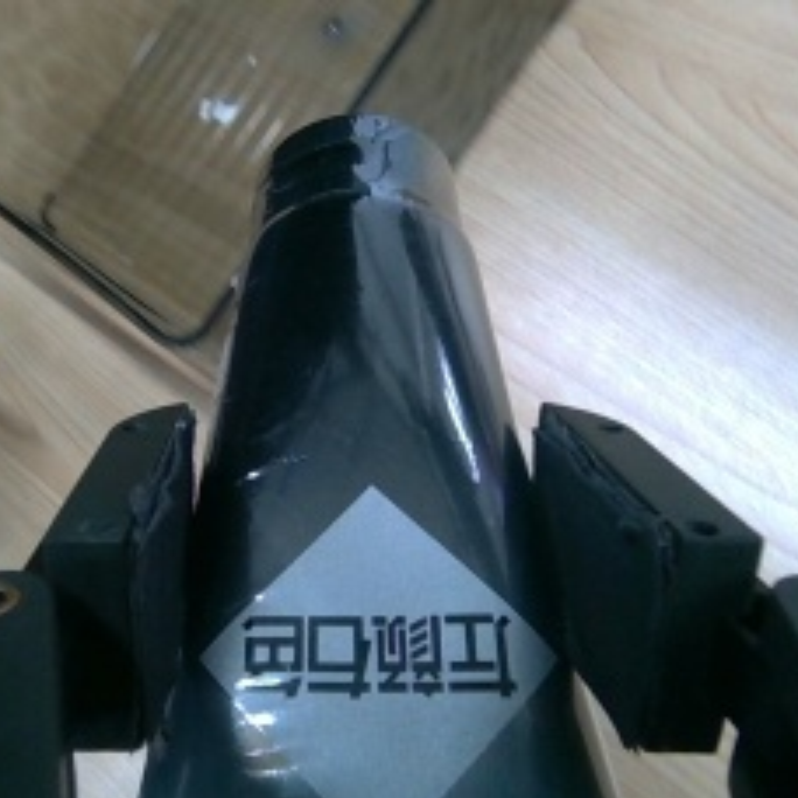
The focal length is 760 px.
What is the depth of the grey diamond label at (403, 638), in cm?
8.0
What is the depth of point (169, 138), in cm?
31.3
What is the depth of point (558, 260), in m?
0.25
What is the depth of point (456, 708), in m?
0.08
